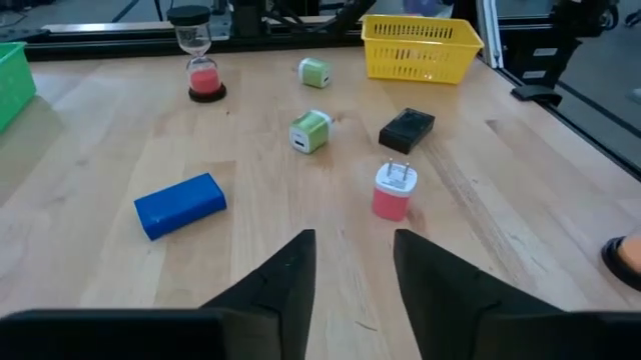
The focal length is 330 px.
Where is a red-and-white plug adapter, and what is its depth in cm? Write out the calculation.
Pixel: (393, 190)
Edges: (389, 219), (398, 162)
Size in the image = √((398 - 389)² + (219 - 162)²) = 58 px
Physical size ≈ 4.6 cm
Depth = focal length × physical size / size in the image = 330 × 4.6 / 58 = 26.2 cm
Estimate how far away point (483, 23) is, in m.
0.499
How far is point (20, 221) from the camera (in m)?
0.255
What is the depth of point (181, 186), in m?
0.264
